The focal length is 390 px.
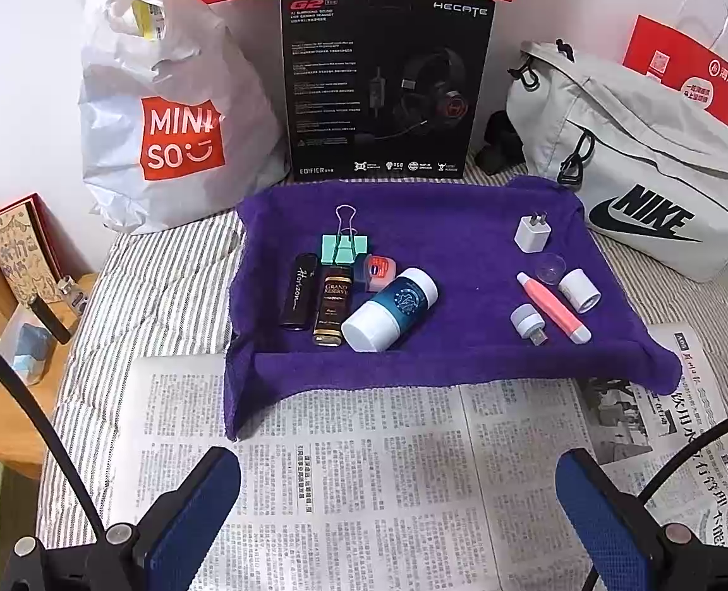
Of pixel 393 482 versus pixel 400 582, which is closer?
pixel 400 582

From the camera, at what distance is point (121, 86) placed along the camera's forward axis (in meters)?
0.271

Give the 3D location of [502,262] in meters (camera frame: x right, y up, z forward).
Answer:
(0.133, 0.034, 0.360)

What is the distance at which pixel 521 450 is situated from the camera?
243 millimetres

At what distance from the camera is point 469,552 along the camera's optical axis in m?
0.197

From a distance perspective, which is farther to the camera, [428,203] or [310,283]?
[428,203]

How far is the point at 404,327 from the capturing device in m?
0.284

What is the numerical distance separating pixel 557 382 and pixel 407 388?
123mm

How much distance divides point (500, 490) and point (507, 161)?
0.419m

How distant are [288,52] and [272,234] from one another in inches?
7.52

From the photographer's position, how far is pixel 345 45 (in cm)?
33.1

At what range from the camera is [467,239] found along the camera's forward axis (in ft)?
1.249

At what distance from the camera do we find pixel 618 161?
0.331m

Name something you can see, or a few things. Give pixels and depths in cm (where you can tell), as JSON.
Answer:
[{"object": "wooden bedside table", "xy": [17, 427]}, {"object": "white Miniso bag", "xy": [165, 112], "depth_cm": 30.0}, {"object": "small grey plug", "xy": [529, 323], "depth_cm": 28.8}, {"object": "red paper bag", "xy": [696, 77]}, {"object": "white charger plug", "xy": [533, 232], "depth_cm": 35.2}, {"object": "white cap", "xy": [579, 290], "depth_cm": 30.7}]

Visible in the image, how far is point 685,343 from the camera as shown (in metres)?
0.289

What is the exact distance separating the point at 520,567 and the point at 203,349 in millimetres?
292

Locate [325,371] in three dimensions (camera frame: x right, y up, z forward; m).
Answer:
(-0.027, -0.052, 0.260)

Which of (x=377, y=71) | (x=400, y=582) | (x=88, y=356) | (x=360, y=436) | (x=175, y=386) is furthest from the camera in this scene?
(x=377, y=71)
